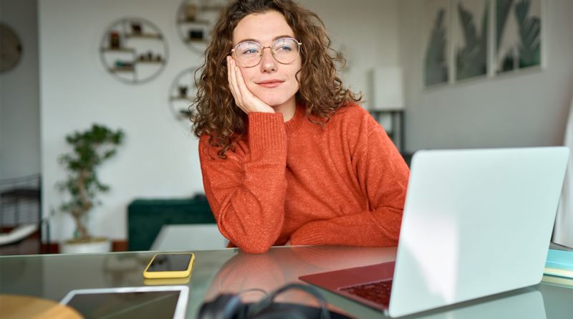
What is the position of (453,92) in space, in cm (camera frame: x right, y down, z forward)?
(135, -54, 374)

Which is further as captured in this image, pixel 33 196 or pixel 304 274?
pixel 33 196

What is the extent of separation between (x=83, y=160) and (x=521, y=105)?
344 cm

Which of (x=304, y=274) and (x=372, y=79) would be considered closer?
(x=304, y=274)

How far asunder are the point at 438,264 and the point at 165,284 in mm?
415

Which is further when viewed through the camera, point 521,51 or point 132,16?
point 132,16

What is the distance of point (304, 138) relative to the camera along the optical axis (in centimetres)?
130

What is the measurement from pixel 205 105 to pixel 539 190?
940mm

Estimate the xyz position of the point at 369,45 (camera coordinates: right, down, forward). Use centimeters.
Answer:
(86, -118, 479)

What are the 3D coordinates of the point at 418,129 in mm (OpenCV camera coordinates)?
(1256, -286, 4398)

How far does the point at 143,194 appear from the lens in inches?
175

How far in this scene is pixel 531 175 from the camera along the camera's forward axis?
2.09 ft

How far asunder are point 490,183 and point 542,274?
0.81ft

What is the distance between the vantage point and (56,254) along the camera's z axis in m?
0.95

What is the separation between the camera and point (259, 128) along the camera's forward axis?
3.74ft

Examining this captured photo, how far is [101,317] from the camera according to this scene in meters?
0.59

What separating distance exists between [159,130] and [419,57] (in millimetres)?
2564

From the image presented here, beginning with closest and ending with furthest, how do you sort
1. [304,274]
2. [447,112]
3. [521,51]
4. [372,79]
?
1. [304,274]
2. [521,51]
3. [447,112]
4. [372,79]

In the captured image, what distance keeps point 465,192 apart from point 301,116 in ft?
2.62

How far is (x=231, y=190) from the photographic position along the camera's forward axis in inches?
45.8

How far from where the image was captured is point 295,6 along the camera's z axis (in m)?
1.28

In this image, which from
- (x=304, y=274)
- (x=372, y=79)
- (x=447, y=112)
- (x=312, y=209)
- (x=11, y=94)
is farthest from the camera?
(x=11, y=94)

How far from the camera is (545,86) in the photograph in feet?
8.97
